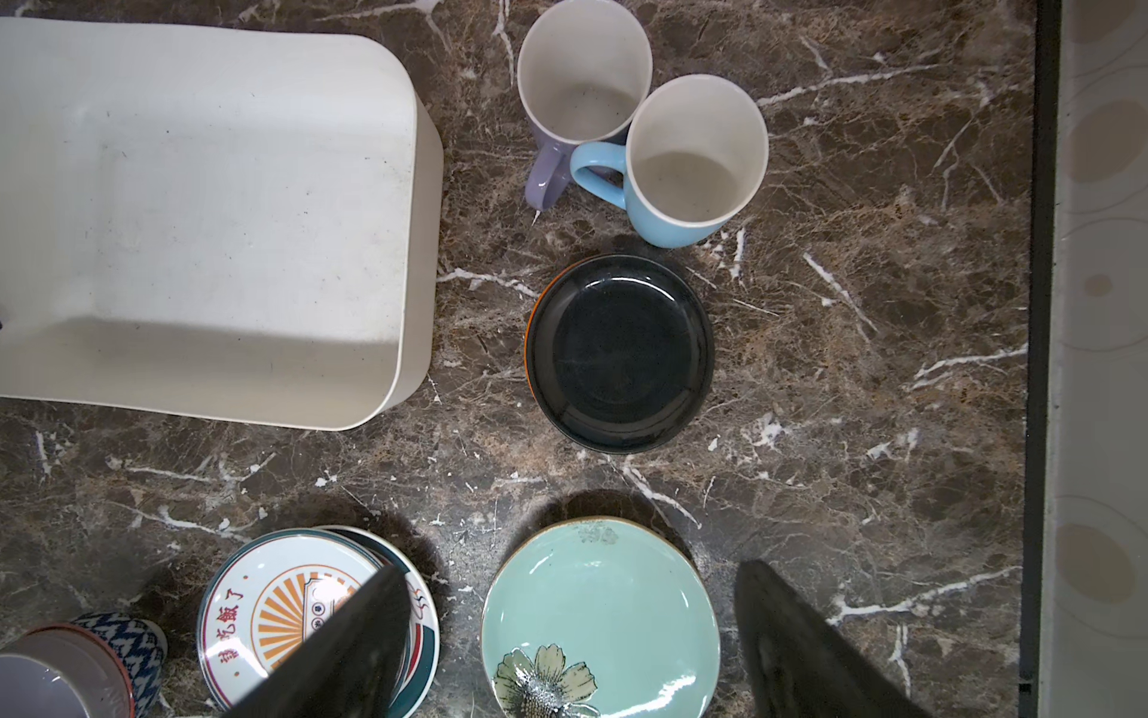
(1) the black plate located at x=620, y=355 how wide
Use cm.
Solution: Around 15.4 cm, I'd say.
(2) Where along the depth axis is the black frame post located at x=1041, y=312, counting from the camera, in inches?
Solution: 12.8 in from the camera.
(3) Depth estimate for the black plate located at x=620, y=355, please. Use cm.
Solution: 34.0 cm from the camera.
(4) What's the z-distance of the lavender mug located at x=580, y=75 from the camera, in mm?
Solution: It's 312 mm away.
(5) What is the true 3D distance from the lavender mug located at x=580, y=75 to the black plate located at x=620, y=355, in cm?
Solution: About 20.8 cm apart.
